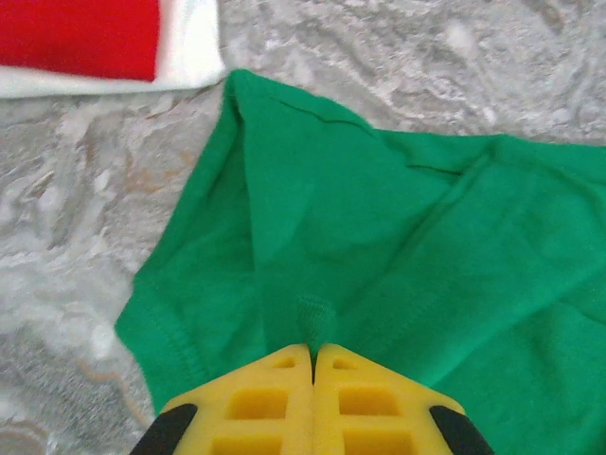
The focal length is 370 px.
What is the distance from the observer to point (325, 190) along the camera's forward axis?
0.178m

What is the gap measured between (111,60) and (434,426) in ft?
0.605

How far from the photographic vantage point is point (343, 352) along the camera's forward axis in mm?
86

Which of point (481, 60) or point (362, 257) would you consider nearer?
point (362, 257)

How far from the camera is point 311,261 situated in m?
0.172

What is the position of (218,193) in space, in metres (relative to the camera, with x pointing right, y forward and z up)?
(-0.043, 0.179, 0.016)

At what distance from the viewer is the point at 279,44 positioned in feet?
0.642

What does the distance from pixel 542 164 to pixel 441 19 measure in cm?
9.6

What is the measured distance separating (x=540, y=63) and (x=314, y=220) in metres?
0.154

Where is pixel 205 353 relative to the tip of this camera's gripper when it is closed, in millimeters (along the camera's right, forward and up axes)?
(-46, 70, -20)

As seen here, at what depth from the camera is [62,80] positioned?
0.566 ft

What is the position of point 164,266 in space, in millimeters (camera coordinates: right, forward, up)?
(-65, 169, -18)

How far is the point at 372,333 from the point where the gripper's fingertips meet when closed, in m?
0.078

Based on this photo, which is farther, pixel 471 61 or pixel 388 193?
pixel 471 61

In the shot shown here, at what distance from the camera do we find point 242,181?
0.588ft

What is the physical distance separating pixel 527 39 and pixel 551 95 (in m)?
0.035

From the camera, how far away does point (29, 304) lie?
0.168 meters

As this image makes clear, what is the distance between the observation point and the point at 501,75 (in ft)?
0.655

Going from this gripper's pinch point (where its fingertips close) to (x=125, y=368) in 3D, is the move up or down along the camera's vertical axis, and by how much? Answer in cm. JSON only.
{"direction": "down", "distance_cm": 2.8}

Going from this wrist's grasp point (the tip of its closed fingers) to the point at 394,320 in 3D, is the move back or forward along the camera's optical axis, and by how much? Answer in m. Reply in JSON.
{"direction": "forward", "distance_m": 0.073}

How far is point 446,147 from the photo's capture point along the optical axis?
188mm

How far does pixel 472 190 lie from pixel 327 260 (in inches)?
3.15

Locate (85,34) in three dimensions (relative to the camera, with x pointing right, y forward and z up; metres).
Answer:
(-0.098, 0.161, 0.085)

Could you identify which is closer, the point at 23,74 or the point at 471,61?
the point at 23,74

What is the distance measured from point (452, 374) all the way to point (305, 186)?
109 mm
